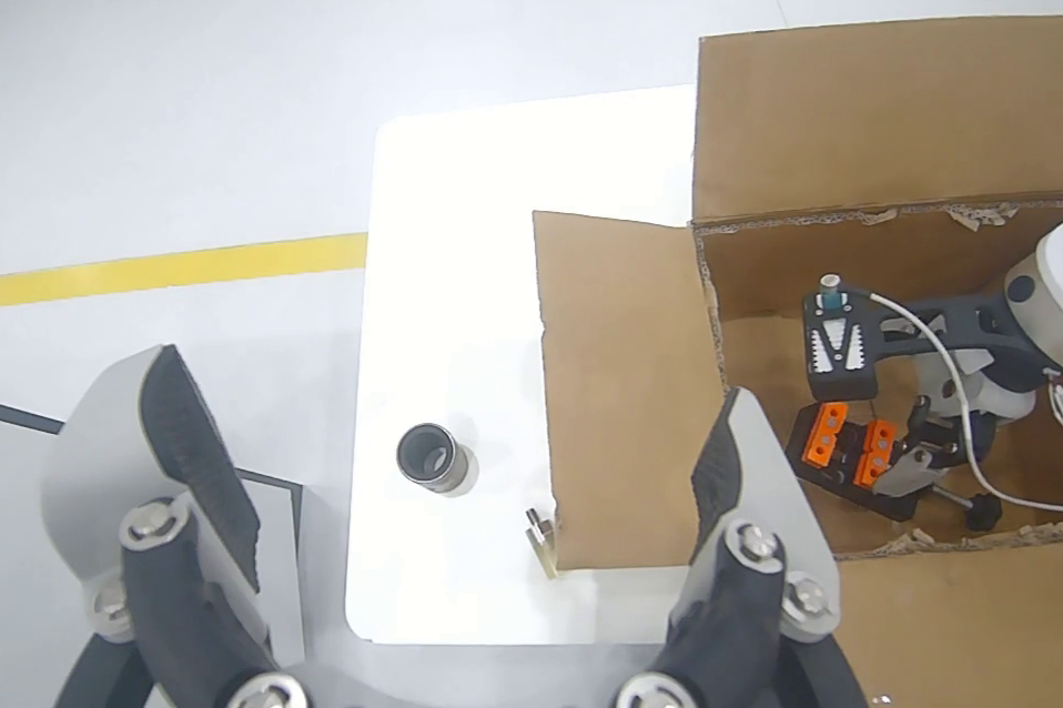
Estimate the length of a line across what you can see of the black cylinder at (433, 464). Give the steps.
Actual span ≈ 4.7 cm
Edges: (417, 483), (456, 440)
Span in the image = √((456 - 417)² + (483 - 440)²) = 58 px
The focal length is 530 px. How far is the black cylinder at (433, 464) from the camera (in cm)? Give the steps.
Depth = focal length · actual span / span in the image = 530 · 4.7 / 58 = 42.9 cm
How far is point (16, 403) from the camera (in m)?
1.277
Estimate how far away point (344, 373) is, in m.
1.216
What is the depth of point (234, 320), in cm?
129.1
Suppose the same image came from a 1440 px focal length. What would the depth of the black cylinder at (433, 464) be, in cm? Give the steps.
Depth = focal length · actual span / span in the image = 1440 · 4.7 / 58 = 116.7 cm
